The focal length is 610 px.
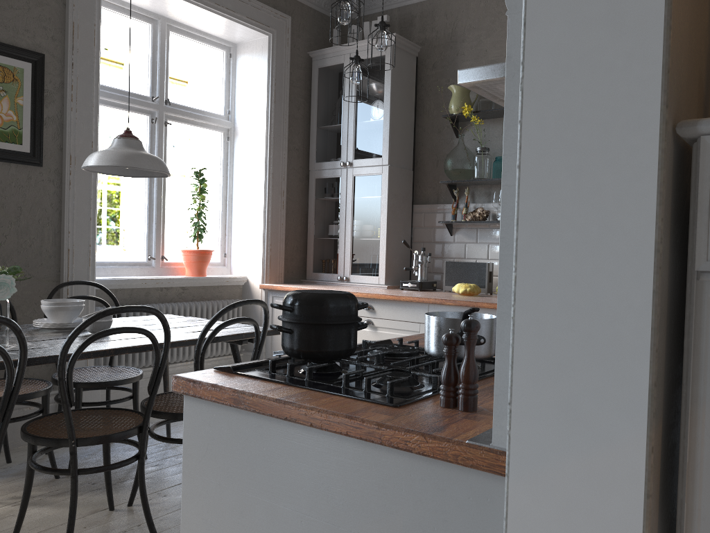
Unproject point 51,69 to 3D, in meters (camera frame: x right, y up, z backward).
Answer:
(-1.84, 1.10, -3.42)

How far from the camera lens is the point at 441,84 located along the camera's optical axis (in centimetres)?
481

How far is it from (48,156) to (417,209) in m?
2.60

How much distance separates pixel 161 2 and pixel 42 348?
2.78 meters

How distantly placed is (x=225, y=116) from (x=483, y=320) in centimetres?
405

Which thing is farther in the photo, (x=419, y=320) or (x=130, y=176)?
(x=419, y=320)

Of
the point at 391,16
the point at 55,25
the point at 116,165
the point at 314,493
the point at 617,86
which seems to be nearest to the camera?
the point at 617,86

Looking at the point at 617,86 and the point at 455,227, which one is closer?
the point at 617,86

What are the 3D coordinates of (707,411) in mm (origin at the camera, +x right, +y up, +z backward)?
(377, -168, -711)

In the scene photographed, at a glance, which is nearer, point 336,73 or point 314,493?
point 314,493

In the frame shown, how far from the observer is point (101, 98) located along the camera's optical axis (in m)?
4.07

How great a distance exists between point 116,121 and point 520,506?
8.31 metres

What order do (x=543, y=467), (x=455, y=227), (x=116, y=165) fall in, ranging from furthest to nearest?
1. (x=455, y=227)
2. (x=116, y=165)
3. (x=543, y=467)

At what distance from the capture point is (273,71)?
4.76 m

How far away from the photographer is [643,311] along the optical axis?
0.71 m

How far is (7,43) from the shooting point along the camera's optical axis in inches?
127

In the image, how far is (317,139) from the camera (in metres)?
5.04

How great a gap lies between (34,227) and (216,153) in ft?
20.1

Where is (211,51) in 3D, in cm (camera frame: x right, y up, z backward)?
(-253, 319, -913)

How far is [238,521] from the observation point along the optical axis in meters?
1.18

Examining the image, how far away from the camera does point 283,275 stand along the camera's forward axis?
4972mm

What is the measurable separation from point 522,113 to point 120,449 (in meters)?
3.27

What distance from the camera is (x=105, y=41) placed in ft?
25.5
